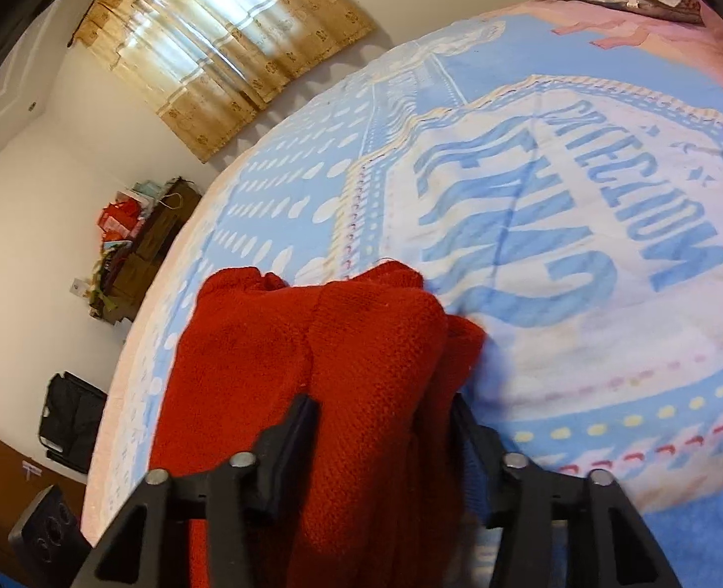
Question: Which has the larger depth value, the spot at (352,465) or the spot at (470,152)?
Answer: the spot at (470,152)

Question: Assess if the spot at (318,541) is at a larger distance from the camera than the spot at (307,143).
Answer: no

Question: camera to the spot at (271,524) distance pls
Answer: 6.0 cm

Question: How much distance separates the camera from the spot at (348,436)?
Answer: 8.5 cm

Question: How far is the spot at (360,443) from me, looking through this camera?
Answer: 8.3 cm

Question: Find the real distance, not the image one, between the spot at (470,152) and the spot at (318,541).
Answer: 22.7 cm

